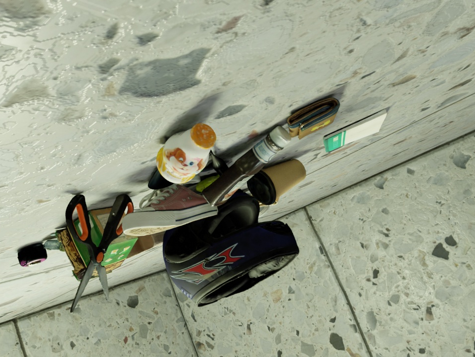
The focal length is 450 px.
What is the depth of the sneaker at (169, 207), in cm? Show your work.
Edge pixels: (121, 226), (206, 199)
Physical span parallel to the image plane ≈ 17.0 cm
Span in pixels = √((206 - 121)² + (226 - 199)²) = 89 px
Depth = focal length × physical span / span in pixels = 450 × 17.0 / 89 = 86.0 cm
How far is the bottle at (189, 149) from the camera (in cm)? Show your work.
Edge pixels: (211, 127), (162, 176)
Physical span parallel to the image plane ≈ 9.5 cm
Span in pixels = √((211 - 162)² + (176 - 127)²) = 69 px
Depth = focal length × physical span / span in pixels = 450 × 9.5 / 69 = 62.0 cm
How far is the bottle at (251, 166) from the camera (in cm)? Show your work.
Edge pixels: (206, 200), (287, 131)
Physical span parallel to the image plane ≈ 19.8 cm
Span in pixels = √((287 - 206)² + (200 - 131)²) = 106 px
Depth = focal length × physical span / span in pixels = 450 × 19.8 / 106 = 84.1 cm
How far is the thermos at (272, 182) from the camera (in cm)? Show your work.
Edge pixels: (255, 199), (299, 160)
Physical span parallel to the image plane ≈ 14.4 cm
Span in pixels = √((299 - 255)² + (199 - 160)²) = 59 px
Depth = focal length × physical span / span in pixels = 450 × 14.4 / 59 = 109.8 cm
